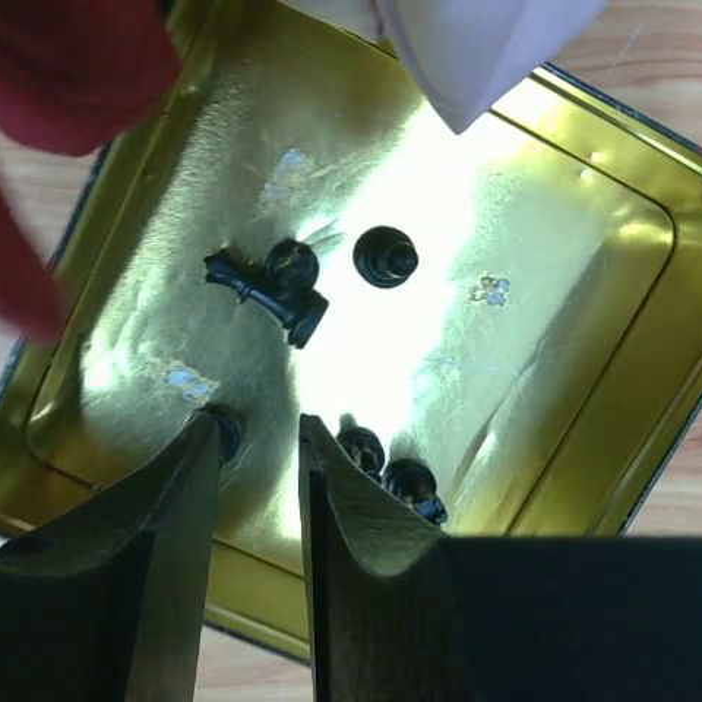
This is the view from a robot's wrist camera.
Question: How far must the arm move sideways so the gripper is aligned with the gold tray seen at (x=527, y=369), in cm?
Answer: The sideways correction needed to align the end effector with the gold tray seen at (x=527, y=369) is 8.9 centimetres right.

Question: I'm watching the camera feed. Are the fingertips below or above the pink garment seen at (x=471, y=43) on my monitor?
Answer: In the picture, the fingertips are below the pink garment seen at (x=471, y=43).

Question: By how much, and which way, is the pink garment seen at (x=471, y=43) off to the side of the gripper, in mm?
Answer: The lateral offset of the pink garment seen at (x=471, y=43) from the gripper fingertips is 41 millimetres right.

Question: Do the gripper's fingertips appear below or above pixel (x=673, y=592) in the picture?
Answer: The gripper's fingertips appear above pixel (x=673, y=592) in the picture.

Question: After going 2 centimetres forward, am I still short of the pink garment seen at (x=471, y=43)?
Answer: Yes

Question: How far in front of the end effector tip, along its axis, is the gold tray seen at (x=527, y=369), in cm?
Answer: The gold tray seen at (x=527, y=369) lies ahead of the gripper tips, along the gripper axis, by 5.2 centimetres.

